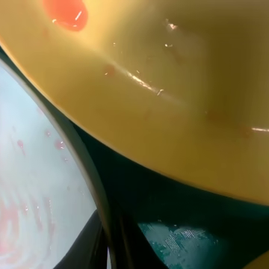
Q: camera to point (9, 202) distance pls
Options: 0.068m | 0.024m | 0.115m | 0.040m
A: 0.115m
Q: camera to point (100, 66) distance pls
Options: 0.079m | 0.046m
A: 0.079m
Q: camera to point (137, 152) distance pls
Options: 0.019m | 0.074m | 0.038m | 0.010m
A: 0.074m
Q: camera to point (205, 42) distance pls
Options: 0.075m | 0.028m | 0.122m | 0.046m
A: 0.075m
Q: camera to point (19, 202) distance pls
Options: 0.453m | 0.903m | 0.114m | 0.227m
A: 0.114m
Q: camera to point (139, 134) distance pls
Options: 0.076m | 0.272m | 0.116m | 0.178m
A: 0.076m
